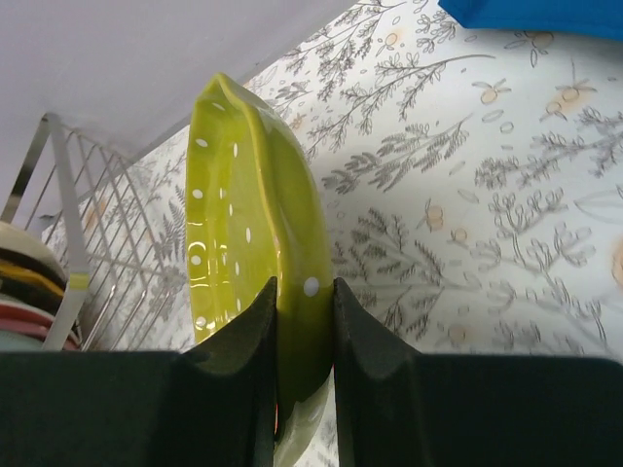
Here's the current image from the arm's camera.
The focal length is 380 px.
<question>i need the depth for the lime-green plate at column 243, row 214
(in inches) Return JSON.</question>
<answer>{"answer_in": 8.9}</answer>
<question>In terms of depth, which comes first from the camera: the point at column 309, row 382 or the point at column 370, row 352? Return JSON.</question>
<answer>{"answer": "point at column 370, row 352"}</answer>
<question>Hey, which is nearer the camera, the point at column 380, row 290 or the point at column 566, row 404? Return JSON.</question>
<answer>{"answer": "point at column 566, row 404"}</answer>
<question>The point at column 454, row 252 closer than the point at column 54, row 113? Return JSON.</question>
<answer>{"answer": true}</answer>
